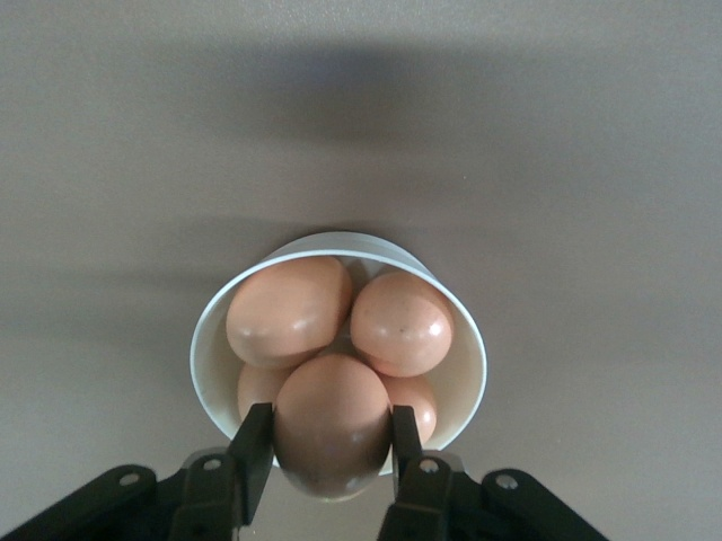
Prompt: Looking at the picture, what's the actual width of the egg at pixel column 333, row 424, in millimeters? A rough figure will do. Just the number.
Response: 38

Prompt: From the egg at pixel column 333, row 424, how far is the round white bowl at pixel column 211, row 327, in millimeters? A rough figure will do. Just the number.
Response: 68

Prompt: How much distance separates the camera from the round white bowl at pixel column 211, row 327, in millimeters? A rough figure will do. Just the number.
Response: 173

